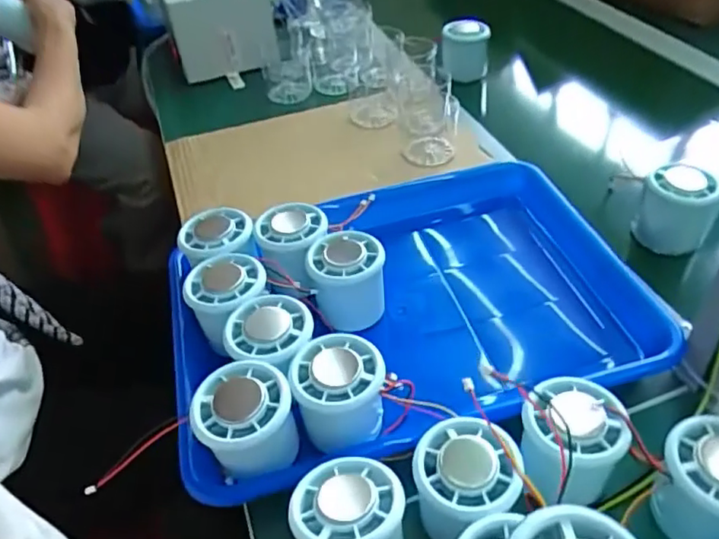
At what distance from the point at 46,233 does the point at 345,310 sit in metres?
0.91

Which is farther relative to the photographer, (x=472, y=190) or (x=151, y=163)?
(x=151, y=163)

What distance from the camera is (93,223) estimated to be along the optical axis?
3.798 ft

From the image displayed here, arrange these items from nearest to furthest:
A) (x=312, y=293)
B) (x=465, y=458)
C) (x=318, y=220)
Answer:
1. (x=465, y=458)
2. (x=312, y=293)
3. (x=318, y=220)

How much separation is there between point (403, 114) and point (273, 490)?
0.45 m

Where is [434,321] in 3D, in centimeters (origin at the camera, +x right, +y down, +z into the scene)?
(5.7, 3.9, 45.1)

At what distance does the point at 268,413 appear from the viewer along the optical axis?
0.34 metres

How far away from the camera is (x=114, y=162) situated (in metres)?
1.23

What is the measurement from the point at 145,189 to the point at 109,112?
0.20 meters

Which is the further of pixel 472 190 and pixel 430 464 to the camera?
pixel 472 190

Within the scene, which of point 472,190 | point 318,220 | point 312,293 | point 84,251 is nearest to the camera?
point 312,293

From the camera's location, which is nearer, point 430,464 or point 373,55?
point 430,464

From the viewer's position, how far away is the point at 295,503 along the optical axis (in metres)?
0.30

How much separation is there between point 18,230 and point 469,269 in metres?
0.90

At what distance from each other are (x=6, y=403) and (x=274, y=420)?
0.35 metres

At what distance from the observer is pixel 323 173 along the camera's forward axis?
0.72 meters

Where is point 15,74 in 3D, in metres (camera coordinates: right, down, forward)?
(-0.448, -0.254, 0.796)

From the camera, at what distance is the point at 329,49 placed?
2.586 ft

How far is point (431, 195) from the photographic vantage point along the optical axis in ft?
1.73

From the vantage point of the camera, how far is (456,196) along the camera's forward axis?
21.12 inches

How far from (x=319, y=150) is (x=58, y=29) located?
32.3 centimetres

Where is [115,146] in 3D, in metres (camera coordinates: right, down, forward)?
(-0.490, -0.248, 1.222)

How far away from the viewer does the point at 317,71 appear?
0.78 m
